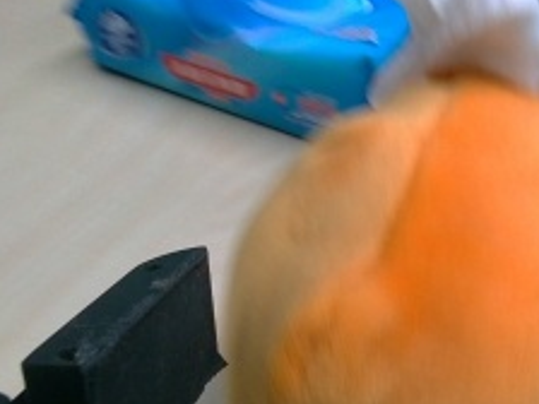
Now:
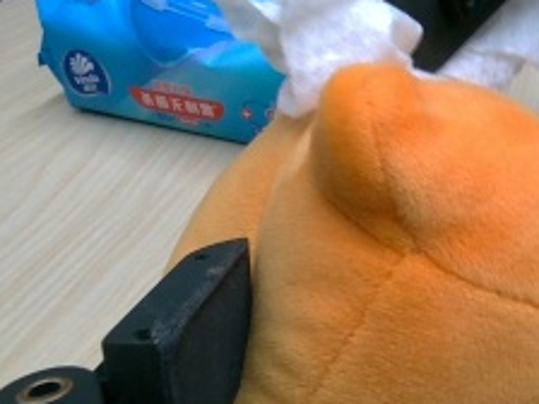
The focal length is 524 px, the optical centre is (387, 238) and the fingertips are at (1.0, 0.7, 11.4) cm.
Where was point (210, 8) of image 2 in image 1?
out of view
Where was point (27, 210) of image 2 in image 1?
[51, 160]
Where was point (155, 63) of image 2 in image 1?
[198, 37]
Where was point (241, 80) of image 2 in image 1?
[281, 66]
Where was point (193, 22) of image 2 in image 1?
[238, 3]
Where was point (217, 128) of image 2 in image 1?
[246, 108]
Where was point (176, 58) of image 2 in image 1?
[223, 36]
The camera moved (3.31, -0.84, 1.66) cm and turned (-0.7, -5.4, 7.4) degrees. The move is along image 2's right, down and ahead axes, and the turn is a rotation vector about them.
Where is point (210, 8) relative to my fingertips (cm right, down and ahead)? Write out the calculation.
Same point in image 1: out of view, so can't triangulate
Estimated depth ≈ 28.7 cm
Right of the camera = (x − centre x) × depth / focal length = (210 − 387) × 28.7 / 524 = -9.7 cm
Down from the camera = (y − centre y) × depth / focal length = (8 − 238) × 28.7 / 524 = -12.6 cm
From the fingertips = (right, down, depth) − fingertips = (-9.7, -12.6, 28.7) − (1.0, 0.7, 11.4) = (-10.7, -13.3, 17.3) cm
Between the fingers? no
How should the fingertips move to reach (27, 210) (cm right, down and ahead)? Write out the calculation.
Same point in image 1: (51, 160)
Lens distortion: small
With the camera's turn undone = (51, 160) rotated by (0.7, 5.4, -7.4) degrees = (109, 196)
Parallax in x = 109 − 27 = 82 px
Pixels from centre = 109 − 387 = -278 px
Depth = (focal length × move right − pixels from centre × move ahead) / parallax = (524 × 3.31 − (-278) × 1.66) / 82 = (1734.44 − (-461.48)) / 82 = 2195.92 / 82 = 26.8 cm
Right of the camera ≈ -18.6 cm
Down from the camera ≈ -1.5 cm
From the fingertips = (right, down, depth) − fingertips = (-18.6, -1.5, 26.8) − (1.0, 0.7, 11.4) = (-19.6, -2.2, 15.4) cm
Between the fingers? no
